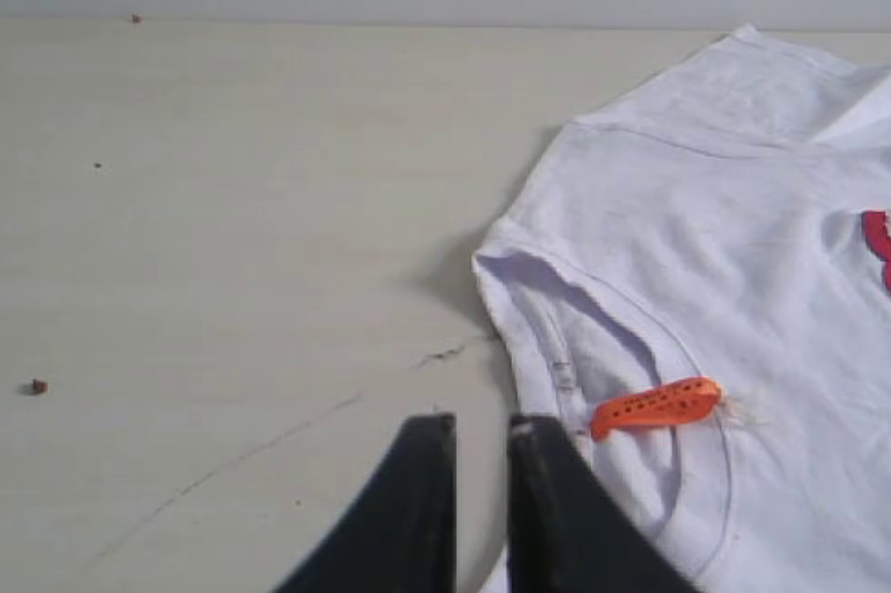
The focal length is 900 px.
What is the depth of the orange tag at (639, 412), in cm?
34.2
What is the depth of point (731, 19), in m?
0.685
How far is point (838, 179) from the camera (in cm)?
50.6
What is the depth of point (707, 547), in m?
0.308
